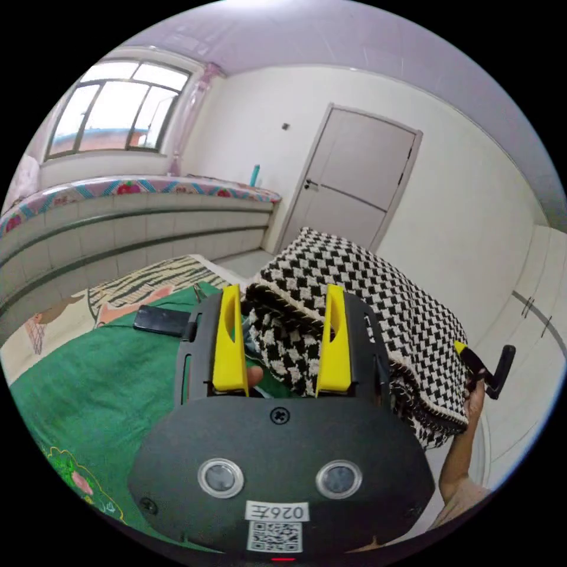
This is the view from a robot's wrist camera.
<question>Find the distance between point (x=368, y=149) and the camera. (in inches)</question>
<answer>About 41.0 inches</answer>
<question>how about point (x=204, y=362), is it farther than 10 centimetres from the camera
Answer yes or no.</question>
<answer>No</answer>
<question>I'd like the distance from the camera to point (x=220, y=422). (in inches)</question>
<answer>About 1.7 inches</answer>
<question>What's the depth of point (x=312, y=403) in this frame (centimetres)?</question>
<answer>About 5.0 centimetres</answer>
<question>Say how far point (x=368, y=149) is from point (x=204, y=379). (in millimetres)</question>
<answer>About 1775 millimetres</answer>
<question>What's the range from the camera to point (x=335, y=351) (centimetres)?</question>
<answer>About 7.6 centimetres</answer>
